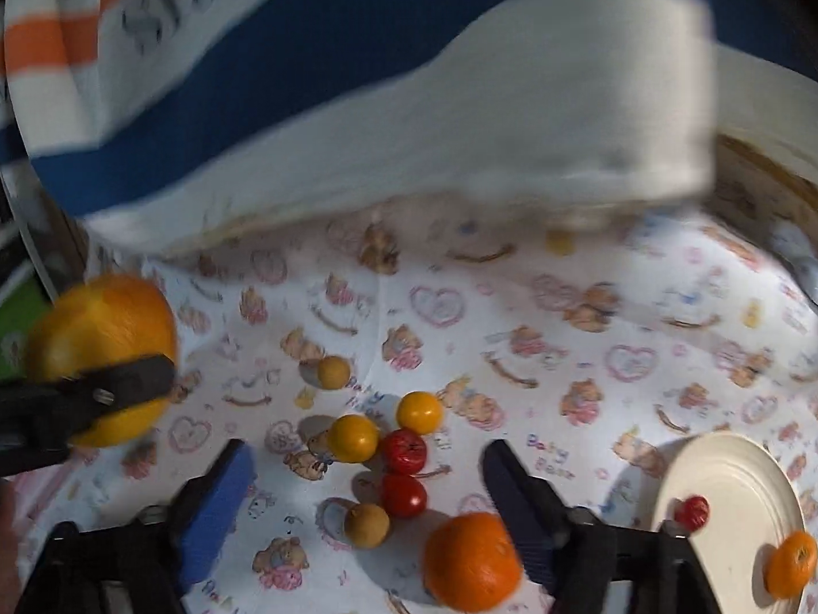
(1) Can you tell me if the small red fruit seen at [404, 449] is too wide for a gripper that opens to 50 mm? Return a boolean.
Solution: false
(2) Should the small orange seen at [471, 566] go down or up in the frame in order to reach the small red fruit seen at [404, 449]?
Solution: up
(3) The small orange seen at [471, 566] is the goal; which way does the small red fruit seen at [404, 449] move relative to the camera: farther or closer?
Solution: closer
